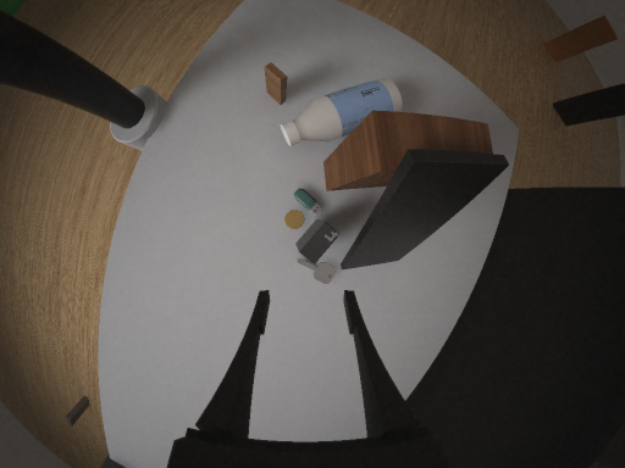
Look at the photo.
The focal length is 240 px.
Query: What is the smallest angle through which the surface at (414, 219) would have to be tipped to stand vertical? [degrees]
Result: 29
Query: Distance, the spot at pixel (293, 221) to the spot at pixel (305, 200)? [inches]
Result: 1.2
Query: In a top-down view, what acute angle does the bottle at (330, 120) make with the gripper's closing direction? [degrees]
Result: 26
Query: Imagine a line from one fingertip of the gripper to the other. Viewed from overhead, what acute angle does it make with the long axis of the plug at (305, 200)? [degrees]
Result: 42
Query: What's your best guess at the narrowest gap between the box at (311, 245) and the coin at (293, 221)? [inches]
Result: 0.3
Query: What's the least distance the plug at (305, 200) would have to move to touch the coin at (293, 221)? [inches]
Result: 0.3
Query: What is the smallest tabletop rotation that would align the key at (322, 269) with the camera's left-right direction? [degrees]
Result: 29
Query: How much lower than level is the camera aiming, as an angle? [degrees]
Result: 81
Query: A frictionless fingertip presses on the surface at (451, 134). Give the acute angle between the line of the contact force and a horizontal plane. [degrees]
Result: 90
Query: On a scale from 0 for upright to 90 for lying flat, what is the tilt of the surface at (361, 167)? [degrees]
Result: 0
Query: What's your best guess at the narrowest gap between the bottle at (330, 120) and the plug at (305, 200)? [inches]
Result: 2.1
